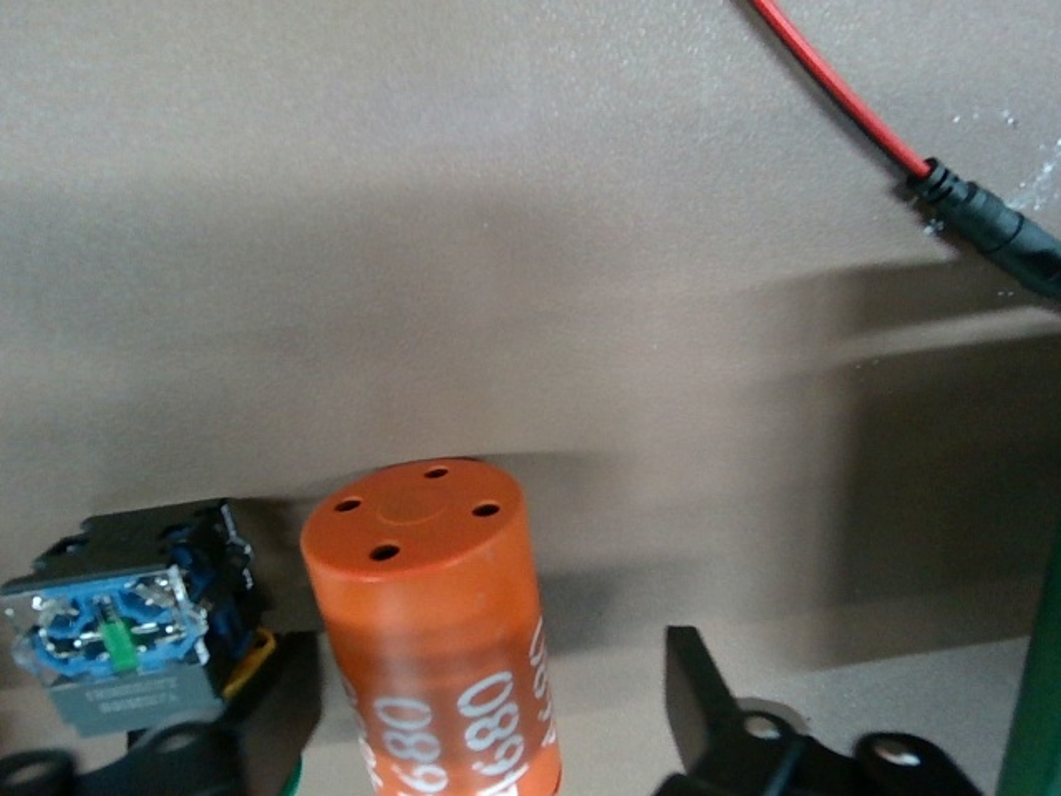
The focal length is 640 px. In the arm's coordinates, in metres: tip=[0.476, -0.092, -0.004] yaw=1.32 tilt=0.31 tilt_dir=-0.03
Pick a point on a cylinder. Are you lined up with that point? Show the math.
Cylinder: at (418, 556)
Going straight down, the gripper lands at: (495, 648)
Error right in the picture ≈ -0.012 m
Error up in the picture ≈ 0.051 m
Picture right, in the arm's axes = (cos(yaw), sin(yaw)) = (cos(1.32), sin(1.32)) = (0.248, 0.969)
Picture up, in the arm's axes = (-sin(yaw), cos(yaw)) = (-0.969, 0.248)
Move = error right × picture right + error up × picture up = -0.012 × (0.248, 0.969) + 0.051 × (-0.969, 0.248) = (-0.052, 0.001) m
New position = tip + move = (0.476, -0.092) + (-0.052, 0.001) = (0.424, -0.091) m
Length of the move = √((-0.052)² + 0.001²) = 0.052 m
Lined up (within 0.02 m)? 0.052 ≥ 0.02, so no
